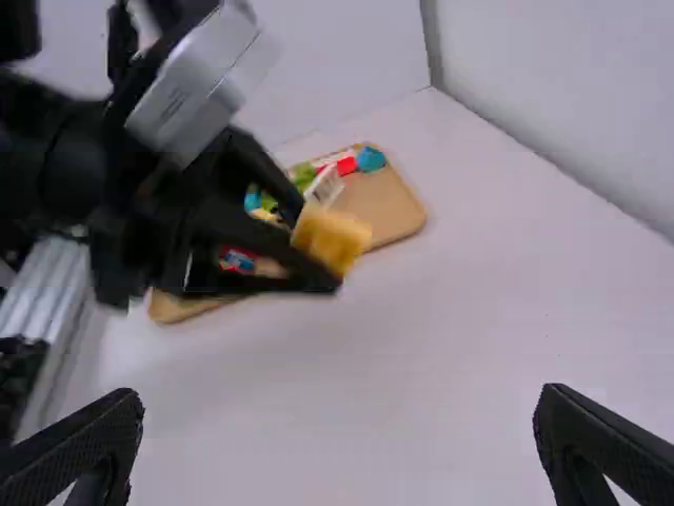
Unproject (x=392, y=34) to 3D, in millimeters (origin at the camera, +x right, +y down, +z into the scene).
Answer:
(99, -409, 751)

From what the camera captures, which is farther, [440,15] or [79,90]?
[440,15]

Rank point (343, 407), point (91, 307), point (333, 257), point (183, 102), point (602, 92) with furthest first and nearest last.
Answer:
point (91, 307)
point (602, 92)
point (343, 407)
point (333, 257)
point (183, 102)

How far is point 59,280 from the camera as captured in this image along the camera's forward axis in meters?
0.61

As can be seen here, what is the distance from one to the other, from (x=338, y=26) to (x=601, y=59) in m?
0.45

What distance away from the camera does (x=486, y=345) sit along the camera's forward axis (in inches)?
14.83

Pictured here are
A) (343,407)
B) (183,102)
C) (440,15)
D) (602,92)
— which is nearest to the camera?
(183,102)

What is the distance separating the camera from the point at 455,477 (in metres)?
0.30

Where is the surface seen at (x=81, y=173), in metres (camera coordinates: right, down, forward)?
(-0.109, -0.036, 0.174)

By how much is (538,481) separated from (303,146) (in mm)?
656

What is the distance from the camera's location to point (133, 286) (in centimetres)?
18.1

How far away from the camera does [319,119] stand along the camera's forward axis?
0.81 m

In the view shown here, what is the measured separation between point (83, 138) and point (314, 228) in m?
0.11

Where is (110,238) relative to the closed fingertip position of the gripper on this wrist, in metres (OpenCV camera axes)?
(-0.090, -0.042, 0.066)

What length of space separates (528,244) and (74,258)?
0.65 m

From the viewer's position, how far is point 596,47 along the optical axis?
17.05 inches

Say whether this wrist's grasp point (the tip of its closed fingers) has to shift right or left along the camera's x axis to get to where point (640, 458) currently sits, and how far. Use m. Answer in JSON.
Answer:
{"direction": "right", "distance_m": 0.046}

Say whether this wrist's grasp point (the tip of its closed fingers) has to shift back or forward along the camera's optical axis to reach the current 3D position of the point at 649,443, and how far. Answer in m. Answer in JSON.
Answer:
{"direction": "back", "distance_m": 0.030}

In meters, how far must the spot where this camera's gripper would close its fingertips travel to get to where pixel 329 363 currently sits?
0.32

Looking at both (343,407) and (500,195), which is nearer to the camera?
(343,407)

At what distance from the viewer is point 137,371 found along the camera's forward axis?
18.65 inches

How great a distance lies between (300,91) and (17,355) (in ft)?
1.96

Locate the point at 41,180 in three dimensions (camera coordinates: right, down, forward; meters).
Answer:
(-0.127, -0.033, 0.175)

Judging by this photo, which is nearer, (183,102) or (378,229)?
(183,102)

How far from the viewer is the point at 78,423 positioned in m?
0.07

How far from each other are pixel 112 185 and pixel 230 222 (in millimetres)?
49

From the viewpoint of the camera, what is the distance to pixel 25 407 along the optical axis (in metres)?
0.43
